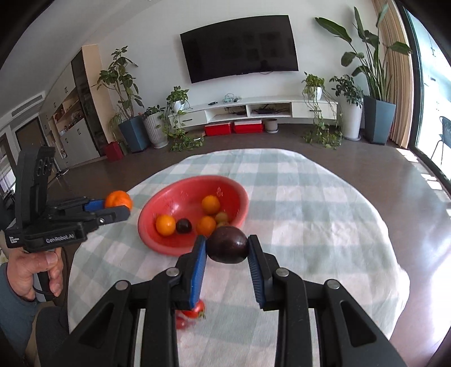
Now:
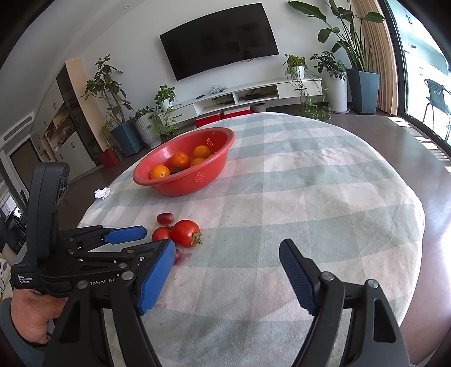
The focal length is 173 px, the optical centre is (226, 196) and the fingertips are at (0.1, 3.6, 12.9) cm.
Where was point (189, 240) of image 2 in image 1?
[195, 315]
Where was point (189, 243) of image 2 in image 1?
[194, 316]
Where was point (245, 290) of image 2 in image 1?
[238, 359]
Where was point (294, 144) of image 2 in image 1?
[306, 210]
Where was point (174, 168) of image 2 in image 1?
[180, 218]
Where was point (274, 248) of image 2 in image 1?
[267, 332]
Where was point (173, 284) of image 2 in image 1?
[179, 346]
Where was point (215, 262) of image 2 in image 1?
[216, 335]
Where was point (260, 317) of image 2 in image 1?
out of view
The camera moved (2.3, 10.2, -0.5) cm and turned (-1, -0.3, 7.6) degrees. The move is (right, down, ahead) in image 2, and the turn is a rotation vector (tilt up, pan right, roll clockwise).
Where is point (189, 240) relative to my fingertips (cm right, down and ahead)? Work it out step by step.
Same point in image 1: (195, 315)
Lens distortion: too large to triangulate
Estimated depth: about 18.6 cm
Right of the camera: about -4.1 cm
Down from the camera: about 5.0 cm
From the fingertips = (right, down, depth) - fingertips = (-4.1, 5.0, 18.6) - (0.1, 3.6, 12.9) = (-4.2, 1.4, 5.7) cm
Between the fingers? no
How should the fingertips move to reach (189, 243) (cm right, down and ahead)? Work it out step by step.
Same point in image 1: (194, 316)
Lens distortion: too large to triangulate
Estimated depth: about 18.7 cm
Right of the camera: about -4.2 cm
Down from the camera: about 5.3 cm
From the fingertips = (right, down, depth) - fingertips = (-4.2, 5.3, 18.7) - (0.1, 3.6, 12.9) = (-4.3, 1.7, 5.8) cm
Between the fingers? no
